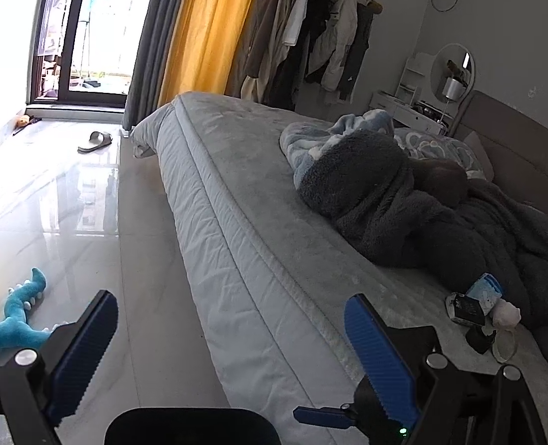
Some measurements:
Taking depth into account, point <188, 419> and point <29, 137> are 170.8 centimeters apart.
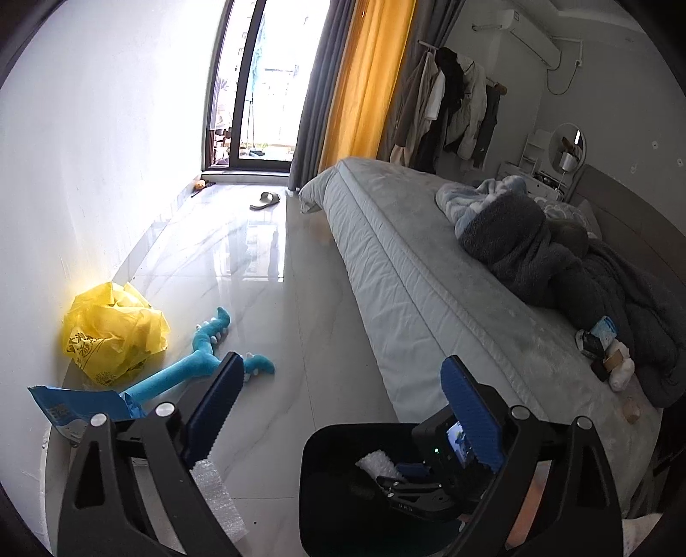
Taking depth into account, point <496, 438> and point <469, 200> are 60.5 centimeters apart.
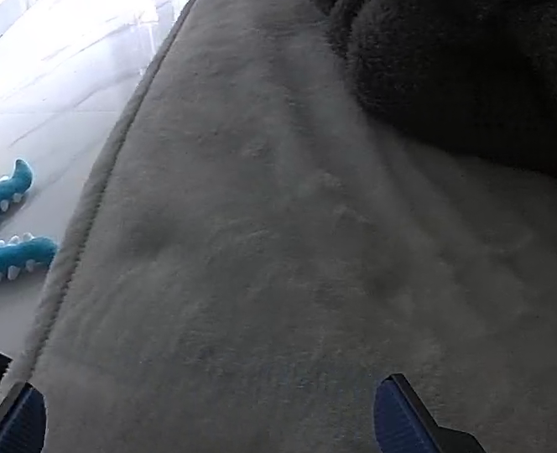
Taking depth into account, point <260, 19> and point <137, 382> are 30.0 centimeters apart.
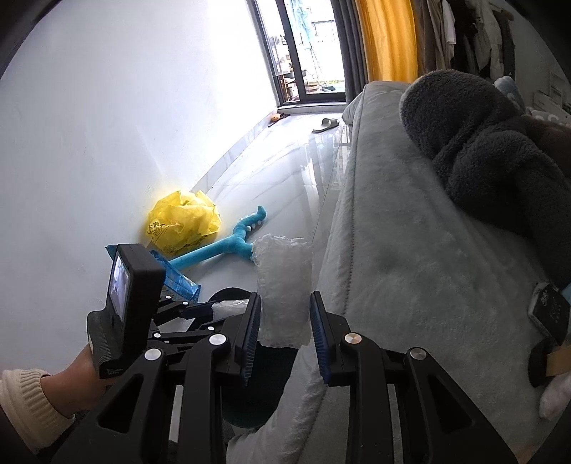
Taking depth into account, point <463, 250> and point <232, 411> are 38.2 centimeters apart.
